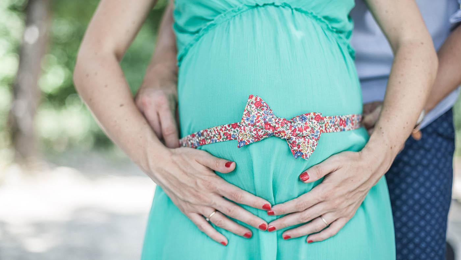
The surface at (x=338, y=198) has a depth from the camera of 82.3 cm.
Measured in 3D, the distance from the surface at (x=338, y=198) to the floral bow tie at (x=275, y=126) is 14.6 cm.
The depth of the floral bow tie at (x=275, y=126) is 79.5 cm.
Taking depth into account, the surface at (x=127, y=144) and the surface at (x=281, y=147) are 24.5 cm apart.
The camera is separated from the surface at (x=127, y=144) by 87.3 cm.
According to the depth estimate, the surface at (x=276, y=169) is 81.5 cm from the camera.
